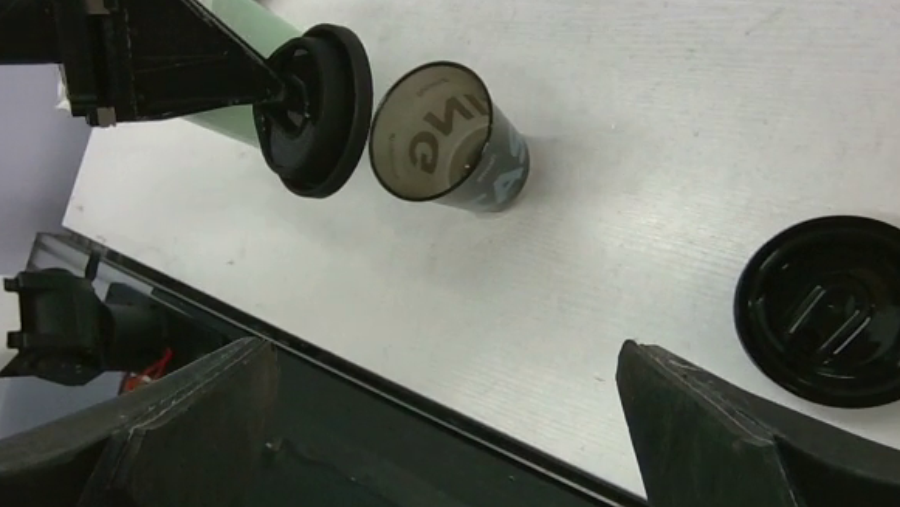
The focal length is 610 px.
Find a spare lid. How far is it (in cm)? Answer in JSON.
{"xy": [841, 312], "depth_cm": 29.7}
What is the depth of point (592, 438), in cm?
37.9
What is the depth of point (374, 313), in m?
0.480
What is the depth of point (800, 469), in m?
0.070
